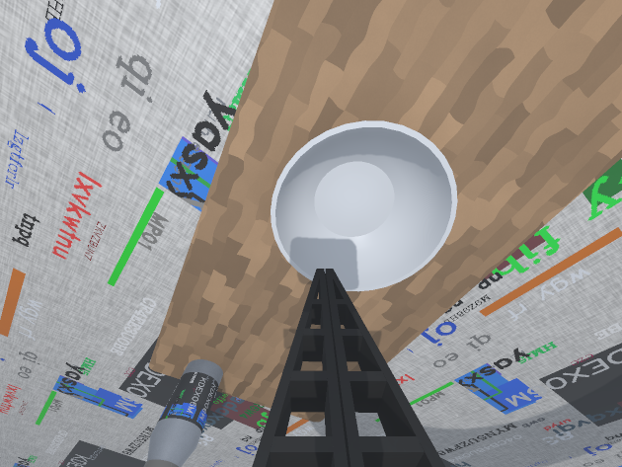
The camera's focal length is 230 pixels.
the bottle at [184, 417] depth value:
223 mm.
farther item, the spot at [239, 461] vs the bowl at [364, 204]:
The spot at [239, 461].
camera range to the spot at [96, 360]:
284 mm.
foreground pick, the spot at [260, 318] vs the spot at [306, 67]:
The spot at [306, 67].
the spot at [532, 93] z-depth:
143 mm.
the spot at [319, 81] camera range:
143 mm.
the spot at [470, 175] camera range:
167 mm.
